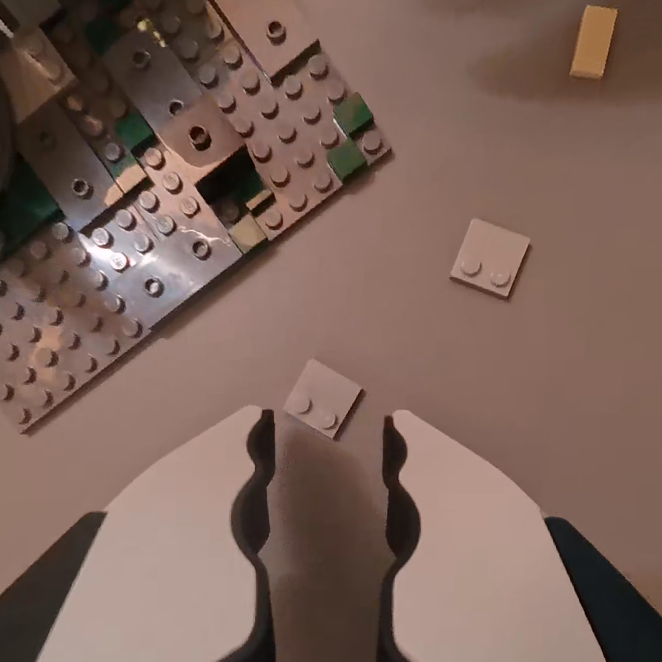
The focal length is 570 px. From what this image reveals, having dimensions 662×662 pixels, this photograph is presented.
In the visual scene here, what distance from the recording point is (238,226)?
0.526ft

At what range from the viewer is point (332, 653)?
14.2 centimetres

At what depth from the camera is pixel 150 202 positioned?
16.4 cm

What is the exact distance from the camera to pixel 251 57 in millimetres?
171

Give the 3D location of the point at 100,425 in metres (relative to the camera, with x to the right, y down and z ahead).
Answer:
(-0.066, 0.029, 0.159)

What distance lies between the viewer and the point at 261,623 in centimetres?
6.7

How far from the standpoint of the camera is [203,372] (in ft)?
0.52

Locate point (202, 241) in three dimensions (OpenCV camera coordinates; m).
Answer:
(-0.034, -0.020, 0.158)

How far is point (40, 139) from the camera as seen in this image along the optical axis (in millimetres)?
167

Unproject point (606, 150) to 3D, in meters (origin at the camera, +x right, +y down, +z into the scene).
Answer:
(0.072, -0.043, 0.163)

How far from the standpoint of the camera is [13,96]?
16.9cm

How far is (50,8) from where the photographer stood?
6.73 inches
